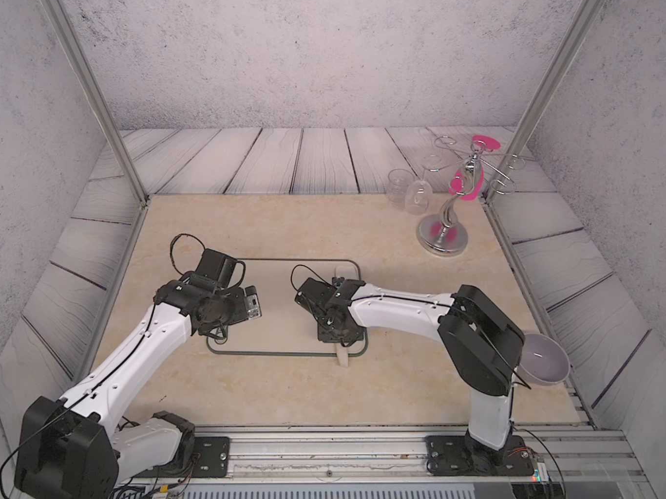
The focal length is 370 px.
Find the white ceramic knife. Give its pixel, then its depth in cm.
(343, 353), 86.6 cm
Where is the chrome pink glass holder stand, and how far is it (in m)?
(437, 235), 1.118 m
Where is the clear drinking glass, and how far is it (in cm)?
(397, 179), 121.9 cm
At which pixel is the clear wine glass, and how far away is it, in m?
(418, 194), 1.037 m
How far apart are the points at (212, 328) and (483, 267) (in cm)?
77.6
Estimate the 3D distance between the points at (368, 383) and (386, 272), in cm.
31.5
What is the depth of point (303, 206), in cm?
121.8
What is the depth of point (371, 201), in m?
1.230
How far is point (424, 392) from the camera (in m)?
0.833
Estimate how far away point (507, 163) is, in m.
1.141
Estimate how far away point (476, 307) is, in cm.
50.9
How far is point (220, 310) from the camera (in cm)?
67.3
